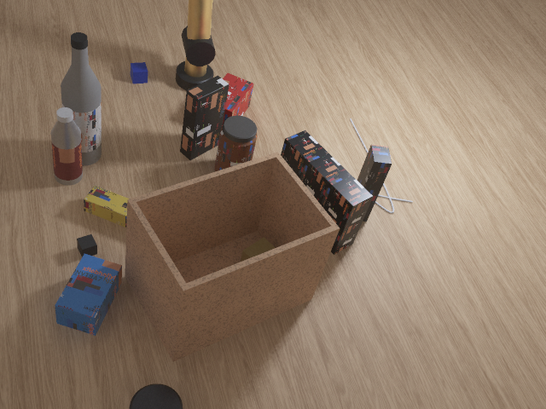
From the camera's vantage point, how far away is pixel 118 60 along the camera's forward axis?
1.709 m

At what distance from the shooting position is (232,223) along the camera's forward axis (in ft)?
4.409

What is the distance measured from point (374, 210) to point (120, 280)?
0.584 metres

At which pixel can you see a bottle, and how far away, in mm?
(66, 148), 1335 mm

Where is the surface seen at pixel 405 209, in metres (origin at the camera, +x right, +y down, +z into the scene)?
(0.299, 0.011, 1.543)

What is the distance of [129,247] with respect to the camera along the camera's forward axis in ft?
3.958

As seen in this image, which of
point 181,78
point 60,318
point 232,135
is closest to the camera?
point 60,318

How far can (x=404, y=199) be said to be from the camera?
61.27 inches

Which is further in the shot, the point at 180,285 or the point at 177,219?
the point at 177,219

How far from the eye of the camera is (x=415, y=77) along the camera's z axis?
1887 millimetres

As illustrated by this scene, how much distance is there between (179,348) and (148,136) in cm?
56.6

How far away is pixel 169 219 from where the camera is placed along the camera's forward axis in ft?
3.991

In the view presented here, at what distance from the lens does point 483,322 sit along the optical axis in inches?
53.95

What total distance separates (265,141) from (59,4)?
2.306ft

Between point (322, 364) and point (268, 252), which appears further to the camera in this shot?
point (322, 364)

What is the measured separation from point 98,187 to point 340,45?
87.5 cm

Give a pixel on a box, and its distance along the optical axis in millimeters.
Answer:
(328, 186), 1340 millimeters

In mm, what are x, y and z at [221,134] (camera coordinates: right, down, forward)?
(-108, -147, 1426)

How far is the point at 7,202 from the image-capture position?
1.356 meters
